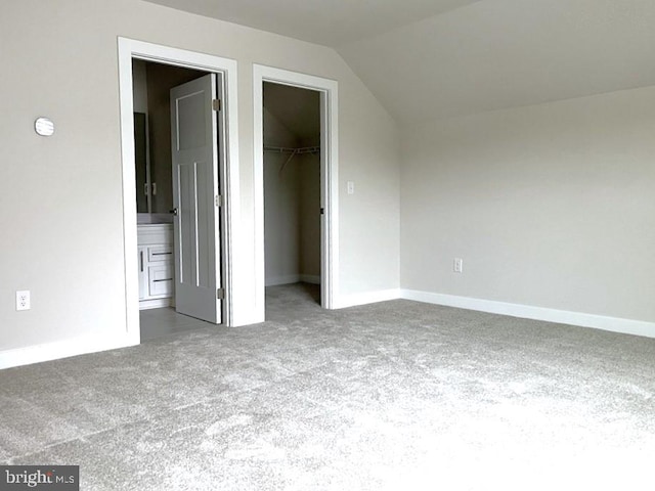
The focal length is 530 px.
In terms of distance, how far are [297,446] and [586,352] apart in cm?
224

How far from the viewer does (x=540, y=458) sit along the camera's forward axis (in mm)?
1962

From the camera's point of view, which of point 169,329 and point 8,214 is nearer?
point 8,214

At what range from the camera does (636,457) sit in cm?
196

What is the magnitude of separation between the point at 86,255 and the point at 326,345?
5.57 ft

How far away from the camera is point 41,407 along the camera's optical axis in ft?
8.27

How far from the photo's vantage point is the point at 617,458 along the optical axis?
1.95m

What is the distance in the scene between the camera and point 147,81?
570 centimetres

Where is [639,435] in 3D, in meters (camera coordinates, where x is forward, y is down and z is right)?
(2.15, 0.77, 1.26)

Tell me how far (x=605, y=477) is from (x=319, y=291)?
14.4 feet

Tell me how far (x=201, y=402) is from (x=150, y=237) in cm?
287

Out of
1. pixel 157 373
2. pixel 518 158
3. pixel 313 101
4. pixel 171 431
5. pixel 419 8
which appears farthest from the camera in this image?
pixel 313 101

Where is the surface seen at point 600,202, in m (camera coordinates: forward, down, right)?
(4.09, -0.33, 2.10)

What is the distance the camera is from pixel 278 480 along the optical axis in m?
1.81

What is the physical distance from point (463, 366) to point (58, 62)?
3.09 m

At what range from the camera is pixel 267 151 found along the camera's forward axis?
6531 millimetres

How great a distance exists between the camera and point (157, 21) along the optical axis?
12.3 ft

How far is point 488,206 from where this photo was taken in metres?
4.82

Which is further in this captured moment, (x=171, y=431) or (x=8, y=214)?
(x=8, y=214)

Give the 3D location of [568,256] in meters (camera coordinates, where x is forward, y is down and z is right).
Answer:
(4.29, 0.09, 1.94)

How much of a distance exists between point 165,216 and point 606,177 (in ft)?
13.6

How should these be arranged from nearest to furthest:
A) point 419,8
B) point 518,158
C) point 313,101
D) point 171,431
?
point 171,431
point 419,8
point 518,158
point 313,101

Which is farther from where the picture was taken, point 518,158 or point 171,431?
point 518,158
